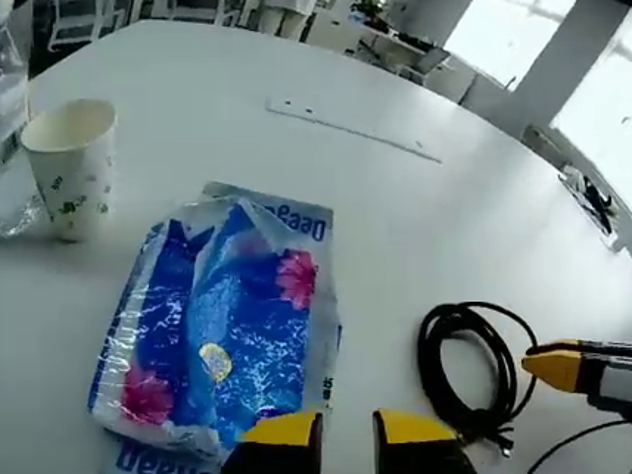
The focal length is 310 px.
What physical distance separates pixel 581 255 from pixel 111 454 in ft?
2.709

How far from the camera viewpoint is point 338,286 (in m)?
0.227

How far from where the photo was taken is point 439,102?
880 millimetres

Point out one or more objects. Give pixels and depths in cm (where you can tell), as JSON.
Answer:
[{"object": "thin pale strip", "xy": [354, 128], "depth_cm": 44.0}, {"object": "paper cup", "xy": [69, 165]}, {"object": "coiled black cable", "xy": [469, 367]}, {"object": "white desk", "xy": [458, 205], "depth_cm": 39.6}]

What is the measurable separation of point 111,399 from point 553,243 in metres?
0.662

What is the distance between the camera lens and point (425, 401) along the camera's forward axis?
7.09 inches

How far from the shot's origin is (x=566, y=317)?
318 millimetres

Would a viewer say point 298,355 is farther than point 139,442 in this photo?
Yes

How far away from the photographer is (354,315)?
213mm

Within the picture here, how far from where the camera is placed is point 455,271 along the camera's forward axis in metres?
0.289

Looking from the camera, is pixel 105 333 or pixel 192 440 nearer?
pixel 192 440

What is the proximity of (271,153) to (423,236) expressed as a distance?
182 mm

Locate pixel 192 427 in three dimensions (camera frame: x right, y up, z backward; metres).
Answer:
(-0.050, -0.071, -0.096)

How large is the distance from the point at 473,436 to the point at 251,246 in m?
0.200

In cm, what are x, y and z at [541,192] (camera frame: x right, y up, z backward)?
(61.7, 14.7, -69.4)

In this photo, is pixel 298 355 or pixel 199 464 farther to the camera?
pixel 298 355

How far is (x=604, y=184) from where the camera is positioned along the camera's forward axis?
1.581 metres

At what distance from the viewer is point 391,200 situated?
335 mm
